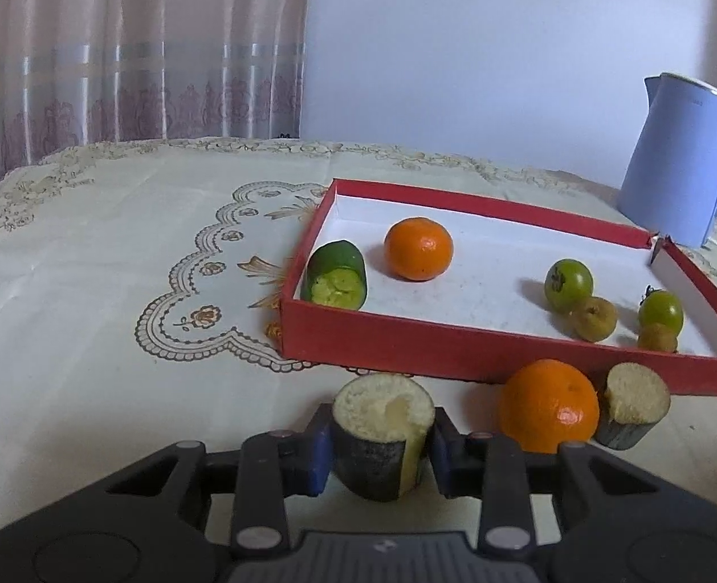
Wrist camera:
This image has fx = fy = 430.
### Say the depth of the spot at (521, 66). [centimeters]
roughly 97.1 centimeters

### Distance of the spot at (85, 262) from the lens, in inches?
roughly 10.4 inches

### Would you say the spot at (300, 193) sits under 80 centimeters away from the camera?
yes

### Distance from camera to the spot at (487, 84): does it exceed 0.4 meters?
yes

